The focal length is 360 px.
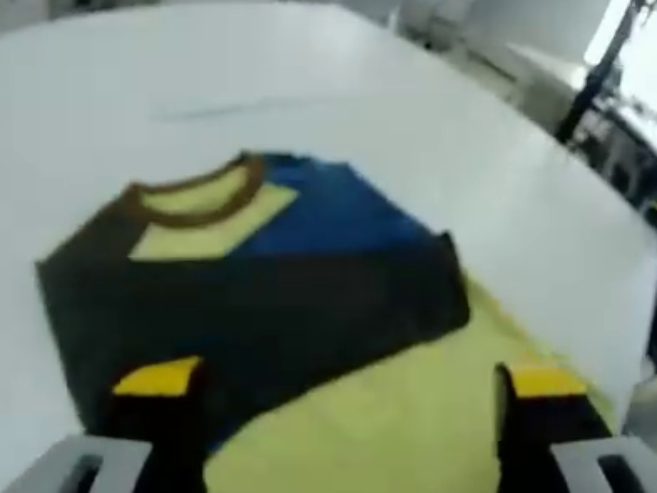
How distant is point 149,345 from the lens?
20.3 centimetres

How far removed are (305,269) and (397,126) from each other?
310 millimetres

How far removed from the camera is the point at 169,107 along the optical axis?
15.23 inches

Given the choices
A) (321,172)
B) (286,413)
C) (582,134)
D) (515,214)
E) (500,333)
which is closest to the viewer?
(286,413)

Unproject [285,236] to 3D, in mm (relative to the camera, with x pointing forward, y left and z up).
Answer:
(293, 36, 8)

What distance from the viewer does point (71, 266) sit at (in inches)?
8.72

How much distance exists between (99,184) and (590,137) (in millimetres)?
2640

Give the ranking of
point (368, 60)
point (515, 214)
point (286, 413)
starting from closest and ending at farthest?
point (286, 413) < point (515, 214) < point (368, 60)

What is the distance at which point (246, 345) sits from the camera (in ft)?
0.731

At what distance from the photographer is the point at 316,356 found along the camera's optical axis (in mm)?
231

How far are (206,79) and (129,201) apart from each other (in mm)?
271

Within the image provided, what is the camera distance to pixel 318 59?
60.1cm

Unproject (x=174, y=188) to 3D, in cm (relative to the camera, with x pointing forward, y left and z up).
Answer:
(29.9, 14.0, 5.1)

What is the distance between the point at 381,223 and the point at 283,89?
0.283 metres

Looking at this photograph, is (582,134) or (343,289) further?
(582,134)

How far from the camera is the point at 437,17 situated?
2760 mm

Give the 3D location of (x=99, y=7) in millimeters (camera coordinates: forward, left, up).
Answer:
(2610, 2576, 2513)

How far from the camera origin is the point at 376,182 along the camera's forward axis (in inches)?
15.11

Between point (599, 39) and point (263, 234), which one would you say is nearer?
point (263, 234)

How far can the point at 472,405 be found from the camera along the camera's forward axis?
23.1 centimetres

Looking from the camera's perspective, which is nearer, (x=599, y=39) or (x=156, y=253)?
(x=156, y=253)

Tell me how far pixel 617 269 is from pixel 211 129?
585mm

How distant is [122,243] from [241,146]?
17.5 cm
